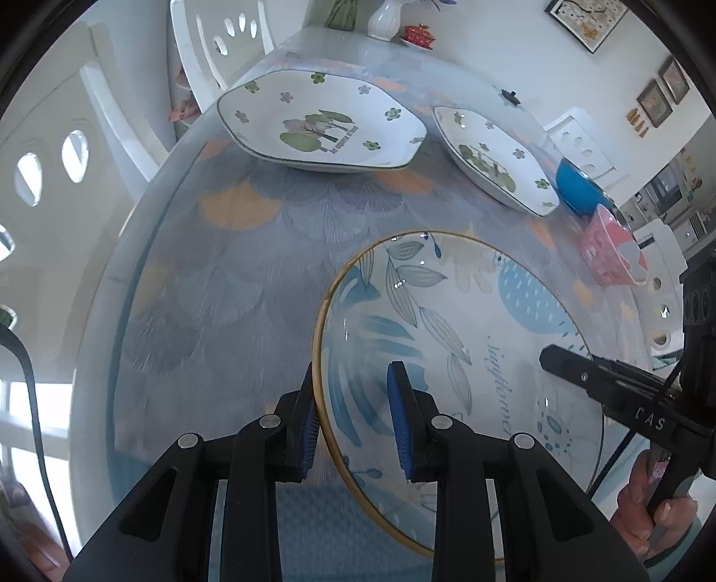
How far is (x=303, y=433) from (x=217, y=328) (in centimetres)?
9.2

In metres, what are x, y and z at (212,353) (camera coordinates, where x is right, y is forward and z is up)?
(-0.078, 0.134, -0.030)

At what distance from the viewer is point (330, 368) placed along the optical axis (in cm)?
11.5

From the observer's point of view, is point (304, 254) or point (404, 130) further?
point (404, 130)

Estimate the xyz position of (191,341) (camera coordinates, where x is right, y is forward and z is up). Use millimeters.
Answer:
(-91, 133, -23)

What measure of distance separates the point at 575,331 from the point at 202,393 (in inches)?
9.84

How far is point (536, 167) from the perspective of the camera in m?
0.295

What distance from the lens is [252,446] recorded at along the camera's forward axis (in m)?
0.066

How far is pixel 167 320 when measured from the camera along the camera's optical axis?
0.133 meters

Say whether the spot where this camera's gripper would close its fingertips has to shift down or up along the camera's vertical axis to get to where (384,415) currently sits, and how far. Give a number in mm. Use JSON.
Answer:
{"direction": "down", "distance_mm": 21}

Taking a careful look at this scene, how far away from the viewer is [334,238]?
0.185 meters

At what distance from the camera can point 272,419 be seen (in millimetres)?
78

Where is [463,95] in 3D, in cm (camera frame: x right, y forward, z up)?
(23.5, 44.3, 44.2)

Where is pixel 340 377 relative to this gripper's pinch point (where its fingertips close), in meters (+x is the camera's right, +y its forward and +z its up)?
(-0.006, -0.010, 0.000)

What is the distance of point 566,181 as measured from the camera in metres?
0.312

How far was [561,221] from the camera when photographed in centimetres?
31.7

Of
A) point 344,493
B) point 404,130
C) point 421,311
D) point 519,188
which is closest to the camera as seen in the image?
point 344,493

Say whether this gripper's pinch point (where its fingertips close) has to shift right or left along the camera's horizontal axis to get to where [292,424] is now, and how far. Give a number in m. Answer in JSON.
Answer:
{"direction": "left", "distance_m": 0.020}

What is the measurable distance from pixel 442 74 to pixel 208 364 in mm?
755

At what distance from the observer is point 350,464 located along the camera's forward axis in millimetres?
93

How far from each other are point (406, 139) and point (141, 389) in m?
0.284

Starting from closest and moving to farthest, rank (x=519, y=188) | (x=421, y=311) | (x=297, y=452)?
(x=297, y=452) → (x=421, y=311) → (x=519, y=188)

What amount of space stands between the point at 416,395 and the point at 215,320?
4.47 inches

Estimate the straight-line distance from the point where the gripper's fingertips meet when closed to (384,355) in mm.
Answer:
19

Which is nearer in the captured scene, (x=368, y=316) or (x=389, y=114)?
(x=368, y=316)

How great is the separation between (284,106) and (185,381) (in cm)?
26.6
